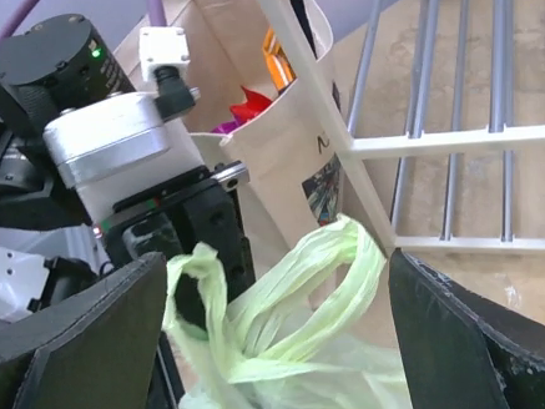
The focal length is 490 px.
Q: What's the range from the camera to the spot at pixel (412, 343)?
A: 0.121 m.
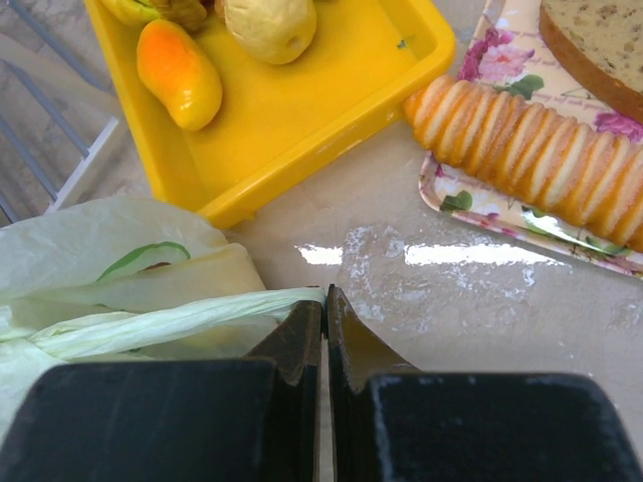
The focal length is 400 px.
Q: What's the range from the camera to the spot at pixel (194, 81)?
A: 0.339 m.
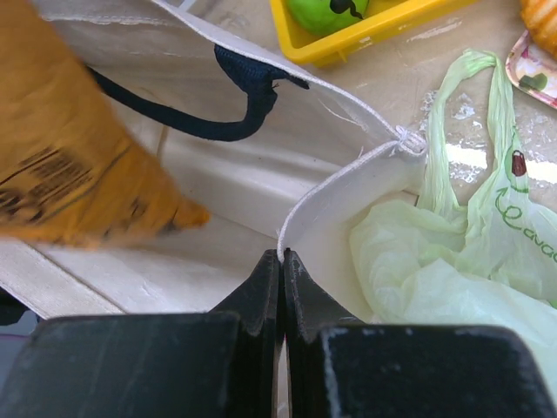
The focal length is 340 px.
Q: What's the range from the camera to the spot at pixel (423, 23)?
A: 0.331 m.
